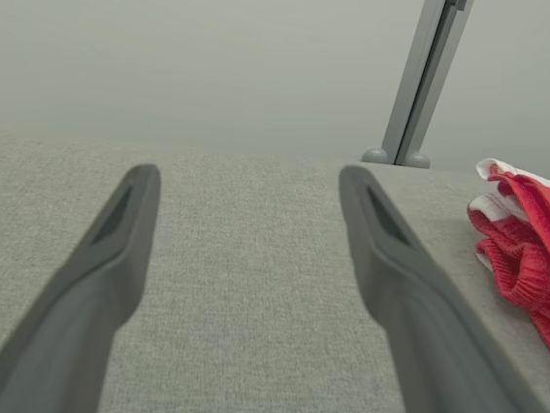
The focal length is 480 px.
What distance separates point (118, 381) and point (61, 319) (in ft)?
0.568

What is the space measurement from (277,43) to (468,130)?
0.336 metres

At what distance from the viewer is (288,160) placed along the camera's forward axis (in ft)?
1.433

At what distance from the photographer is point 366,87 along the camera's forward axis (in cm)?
69.9

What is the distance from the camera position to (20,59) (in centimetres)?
65.4

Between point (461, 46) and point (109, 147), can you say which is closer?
point (109, 147)

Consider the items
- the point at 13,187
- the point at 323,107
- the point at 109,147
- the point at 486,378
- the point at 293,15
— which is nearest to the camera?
the point at 486,378

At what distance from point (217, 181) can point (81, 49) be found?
0.406 metres

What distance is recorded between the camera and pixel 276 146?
0.744 meters

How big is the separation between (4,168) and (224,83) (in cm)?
38.3

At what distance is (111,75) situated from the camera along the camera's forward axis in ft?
2.205

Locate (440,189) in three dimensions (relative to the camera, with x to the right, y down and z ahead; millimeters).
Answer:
(147, -16, 424)

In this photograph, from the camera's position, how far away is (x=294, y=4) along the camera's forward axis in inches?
24.65

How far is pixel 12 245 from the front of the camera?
0.287 metres

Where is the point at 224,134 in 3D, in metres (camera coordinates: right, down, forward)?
(-0.078, -0.113, 0.732)

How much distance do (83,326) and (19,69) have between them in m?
0.719

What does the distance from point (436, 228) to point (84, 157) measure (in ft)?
0.941

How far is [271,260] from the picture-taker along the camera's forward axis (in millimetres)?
305

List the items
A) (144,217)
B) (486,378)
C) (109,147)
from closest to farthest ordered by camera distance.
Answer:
1. (486,378)
2. (144,217)
3. (109,147)

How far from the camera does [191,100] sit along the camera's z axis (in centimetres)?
69.9

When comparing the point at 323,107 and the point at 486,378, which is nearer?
the point at 486,378

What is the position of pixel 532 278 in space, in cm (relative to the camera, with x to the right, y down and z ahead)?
(14.2, 3.9, 26.9)

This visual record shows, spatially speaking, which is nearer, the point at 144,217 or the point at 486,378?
the point at 486,378
